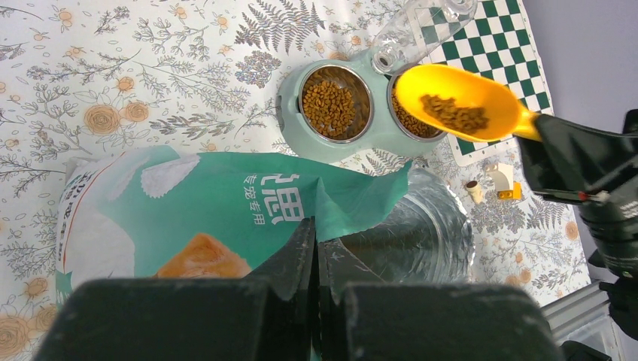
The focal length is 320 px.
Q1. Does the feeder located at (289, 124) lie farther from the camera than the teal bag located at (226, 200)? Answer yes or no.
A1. Yes

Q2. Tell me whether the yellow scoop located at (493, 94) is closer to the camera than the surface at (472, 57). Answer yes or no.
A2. Yes

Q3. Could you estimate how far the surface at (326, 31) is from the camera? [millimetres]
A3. About 543mm

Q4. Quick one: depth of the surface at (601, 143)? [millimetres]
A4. About 304mm

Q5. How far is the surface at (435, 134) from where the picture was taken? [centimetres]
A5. About 54.5cm

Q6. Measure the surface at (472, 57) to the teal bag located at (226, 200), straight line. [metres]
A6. About 0.647m

